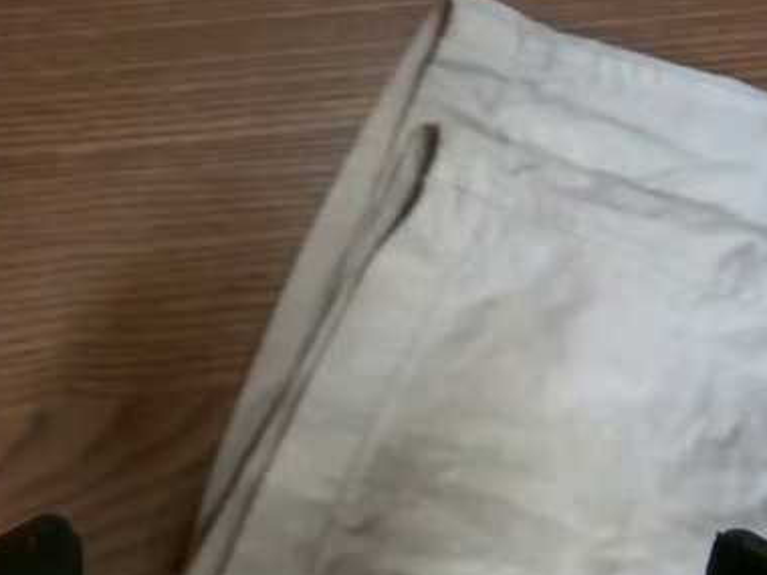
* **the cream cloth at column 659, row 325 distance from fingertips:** 0.19 m
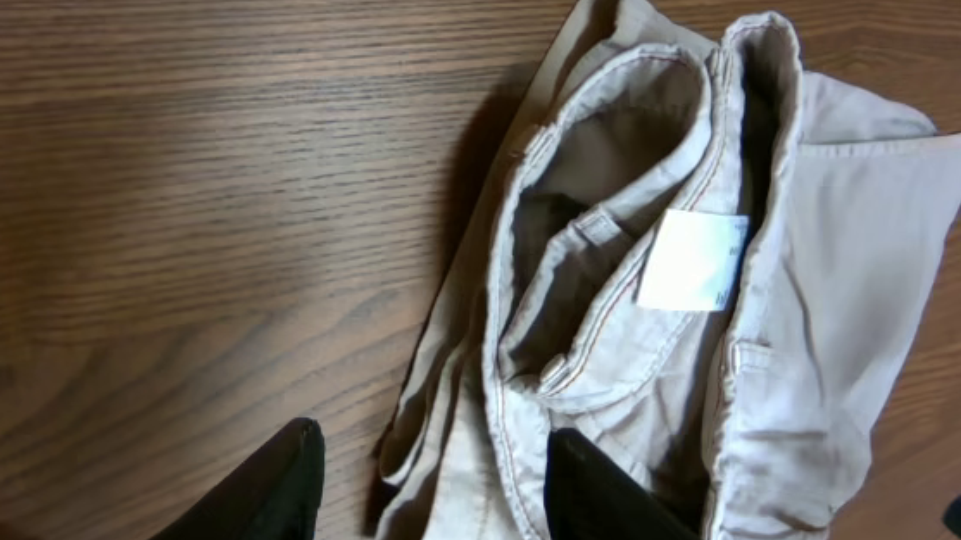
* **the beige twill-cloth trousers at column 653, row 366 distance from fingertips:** 0.16 m
